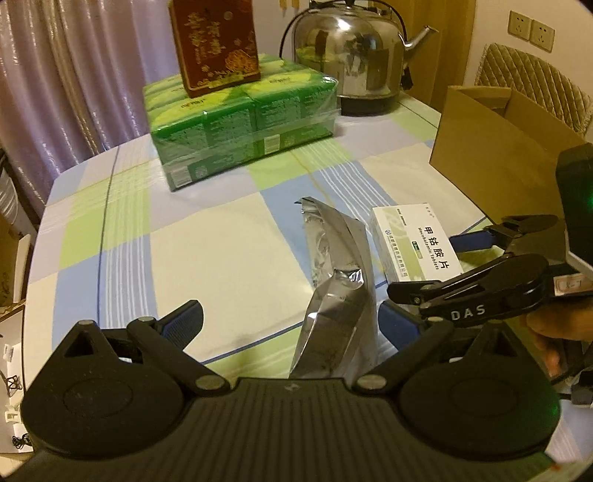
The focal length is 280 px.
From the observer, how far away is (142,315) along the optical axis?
0.758ft

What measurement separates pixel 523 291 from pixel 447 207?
0.720 ft

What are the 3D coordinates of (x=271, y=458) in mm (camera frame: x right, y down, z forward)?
(-4, 40, 38)

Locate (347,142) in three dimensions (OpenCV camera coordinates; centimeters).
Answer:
(8.6, -14.5, 40.6)

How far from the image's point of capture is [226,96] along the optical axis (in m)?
0.319

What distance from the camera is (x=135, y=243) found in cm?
28.8

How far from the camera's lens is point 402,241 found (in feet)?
0.816

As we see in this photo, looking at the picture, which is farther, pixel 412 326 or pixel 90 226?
pixel 90 226

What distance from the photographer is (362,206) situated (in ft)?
1.031

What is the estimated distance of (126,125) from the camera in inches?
42.12

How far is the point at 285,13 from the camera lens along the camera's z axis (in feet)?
2.523

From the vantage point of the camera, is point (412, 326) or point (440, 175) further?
point (440, 175)

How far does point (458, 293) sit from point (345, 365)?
8.5 centimetres

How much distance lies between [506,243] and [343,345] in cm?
16.8

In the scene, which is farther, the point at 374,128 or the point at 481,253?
the point at 374,128

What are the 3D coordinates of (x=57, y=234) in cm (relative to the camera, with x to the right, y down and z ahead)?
(-34.8, -0.2, 30.0)

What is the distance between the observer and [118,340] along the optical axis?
0.080m

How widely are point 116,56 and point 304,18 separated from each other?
99.0 centimetres

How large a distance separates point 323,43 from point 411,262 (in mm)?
390

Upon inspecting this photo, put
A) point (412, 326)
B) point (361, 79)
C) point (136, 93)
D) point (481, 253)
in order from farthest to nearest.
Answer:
point (136, 93) > point (361, 79) > point (481, 253) > point (412, 326)

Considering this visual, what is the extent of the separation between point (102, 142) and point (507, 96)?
1480 mm

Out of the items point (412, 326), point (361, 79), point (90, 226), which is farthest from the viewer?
point (361, 79)

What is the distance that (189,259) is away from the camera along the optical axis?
10.73 inches
